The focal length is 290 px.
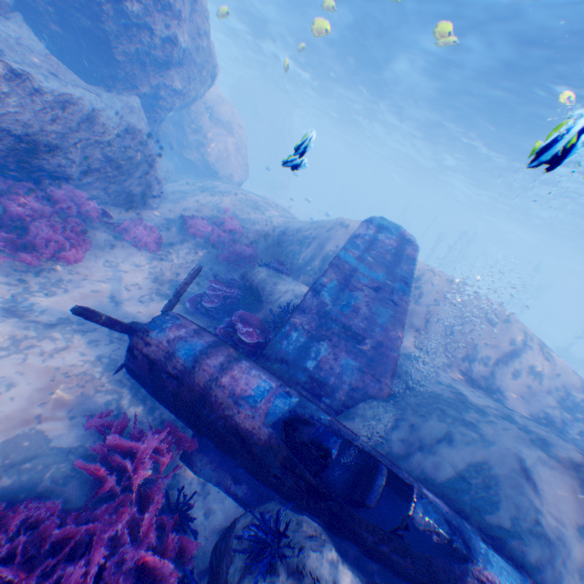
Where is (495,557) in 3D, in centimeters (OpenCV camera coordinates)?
(240, 313, 344)

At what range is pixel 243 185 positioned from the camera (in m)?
38.2

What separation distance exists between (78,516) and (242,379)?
95.7 inches

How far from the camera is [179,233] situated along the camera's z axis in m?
11.4

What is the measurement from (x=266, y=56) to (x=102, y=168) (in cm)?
2821

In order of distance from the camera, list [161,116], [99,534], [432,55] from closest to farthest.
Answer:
[99,534], [161,116], [432,55]

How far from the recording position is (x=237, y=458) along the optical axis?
4.30 metres

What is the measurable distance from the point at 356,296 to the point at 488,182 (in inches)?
1371

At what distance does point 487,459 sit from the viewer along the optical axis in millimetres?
4336

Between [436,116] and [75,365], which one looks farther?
[436,116]

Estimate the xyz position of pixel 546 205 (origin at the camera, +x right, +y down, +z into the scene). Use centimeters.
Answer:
(2661, -903, 3058)

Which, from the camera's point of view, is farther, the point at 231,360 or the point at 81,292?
the point at 81,292

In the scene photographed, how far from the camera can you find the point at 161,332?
4.93 meters

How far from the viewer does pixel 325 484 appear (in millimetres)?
4184

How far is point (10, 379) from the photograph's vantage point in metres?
4.56

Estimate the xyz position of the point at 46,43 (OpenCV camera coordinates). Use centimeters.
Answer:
(-779, -791, 929)

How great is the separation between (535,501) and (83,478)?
6.06 meters

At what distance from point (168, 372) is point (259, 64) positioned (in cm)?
3886

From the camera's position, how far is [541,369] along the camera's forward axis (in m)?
7.83

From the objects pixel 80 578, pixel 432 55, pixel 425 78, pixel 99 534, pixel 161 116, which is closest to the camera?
pixel 80 578

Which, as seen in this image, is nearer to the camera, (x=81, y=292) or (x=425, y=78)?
(x=81, y=292)

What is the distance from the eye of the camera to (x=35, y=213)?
751 centimetres

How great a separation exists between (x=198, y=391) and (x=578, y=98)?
20.5 m
